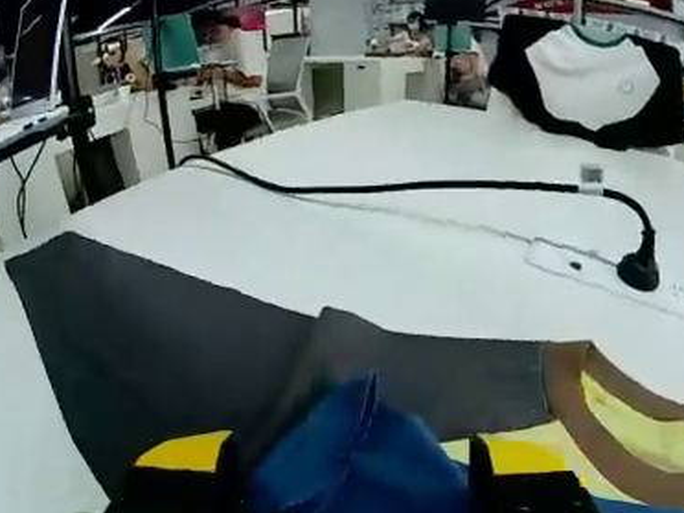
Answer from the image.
Compute the depth of the spot at pixel (109, 269) in camera coordinates. I need it in cm. Answer in JSON.

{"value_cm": 26.8}

Tell me: the spot at pixel (39, 368) or the spot at pixel (63, 19), which is nearer the camera? Answer in JSON.

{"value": "spot at pixel (39, 368)"}

Distance to the spot at pixel (379, 131) exceeds distance to the spot at pixel (528, 355) by how much in cm? Answer in JSON.

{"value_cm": 42.4}

Estimate the camera's range to the spot at pixel (594, 159). I need it in cm. Answer in JSON.

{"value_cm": 49.5}

Using depth, how far is the spot at pixel (39, 368) from the spot at pixel (63, 19) in cm? Answer in JSON.

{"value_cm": 46.5}

Estimate how far from the lens the spot at pixel (554, 151) is. I need it in cm. Answer in JSON.

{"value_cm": 51.7}

